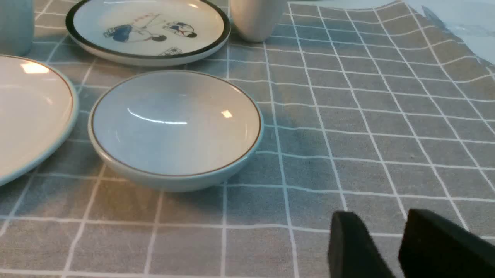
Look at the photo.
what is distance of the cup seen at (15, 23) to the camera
36.0 cm.

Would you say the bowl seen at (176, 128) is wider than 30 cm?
No.

